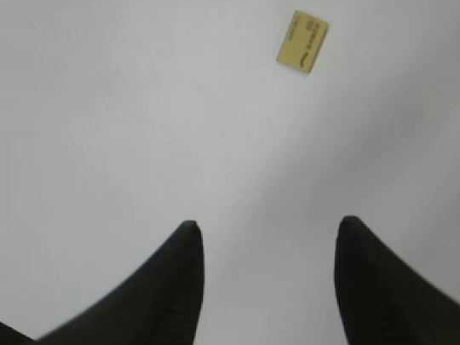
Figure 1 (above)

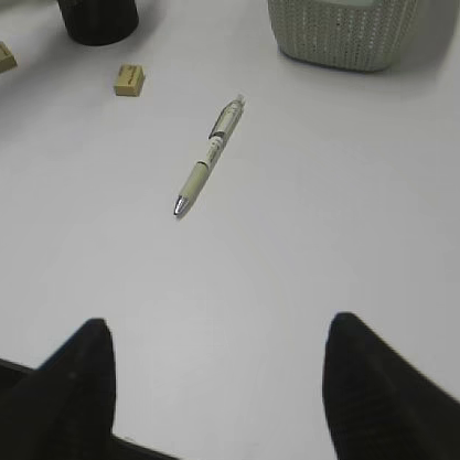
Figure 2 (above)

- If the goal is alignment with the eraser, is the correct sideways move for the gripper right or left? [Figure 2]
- left
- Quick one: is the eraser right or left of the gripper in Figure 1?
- right
